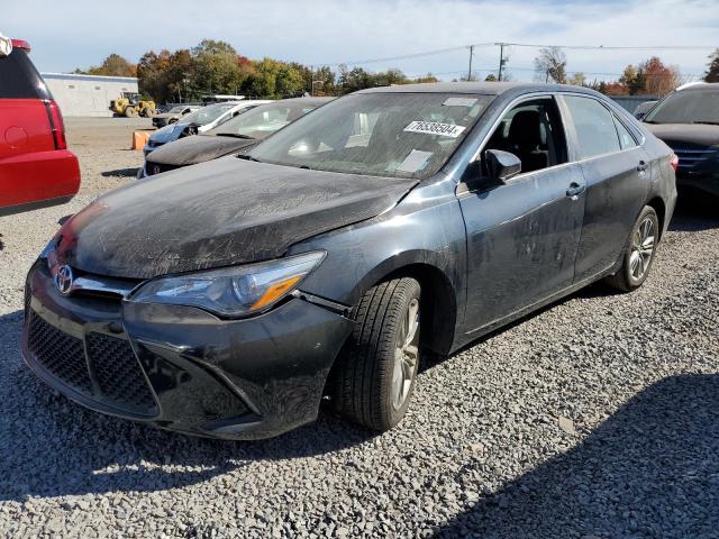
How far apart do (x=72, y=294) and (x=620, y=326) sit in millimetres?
3471

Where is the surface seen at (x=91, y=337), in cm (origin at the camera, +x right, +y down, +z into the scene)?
(-106, 27, 232)

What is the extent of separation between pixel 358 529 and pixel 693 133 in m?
7.52

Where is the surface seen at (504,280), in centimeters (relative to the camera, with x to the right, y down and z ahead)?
(80, 6, 322)

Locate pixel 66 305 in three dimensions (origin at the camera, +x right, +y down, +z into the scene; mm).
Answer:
(-1220, 152, 2438)

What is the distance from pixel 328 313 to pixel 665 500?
61.5 inches

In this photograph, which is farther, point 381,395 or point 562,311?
point 562,311

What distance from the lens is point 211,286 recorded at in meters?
2.24

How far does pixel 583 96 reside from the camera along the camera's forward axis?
4207 mm

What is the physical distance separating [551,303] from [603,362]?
617 millimetres

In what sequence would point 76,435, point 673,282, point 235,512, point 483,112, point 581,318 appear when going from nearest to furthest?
point 235,512
point 76,435
point 483,112
point 581,318
point 673,282

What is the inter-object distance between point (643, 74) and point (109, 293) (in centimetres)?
7621

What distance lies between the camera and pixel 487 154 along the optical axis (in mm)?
3098

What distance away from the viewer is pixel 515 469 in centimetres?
256

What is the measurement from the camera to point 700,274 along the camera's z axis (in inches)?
207

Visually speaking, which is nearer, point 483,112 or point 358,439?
point 358,439

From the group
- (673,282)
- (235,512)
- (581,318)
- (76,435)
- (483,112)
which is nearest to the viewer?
(235,512)

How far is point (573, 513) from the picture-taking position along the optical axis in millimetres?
2295

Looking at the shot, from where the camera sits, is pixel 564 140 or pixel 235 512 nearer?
pixel 235 512

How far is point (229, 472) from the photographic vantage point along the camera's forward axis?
8.28ft

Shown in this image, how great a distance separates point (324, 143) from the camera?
3684 mm

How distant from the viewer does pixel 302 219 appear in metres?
2.46

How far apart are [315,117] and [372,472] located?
254cm
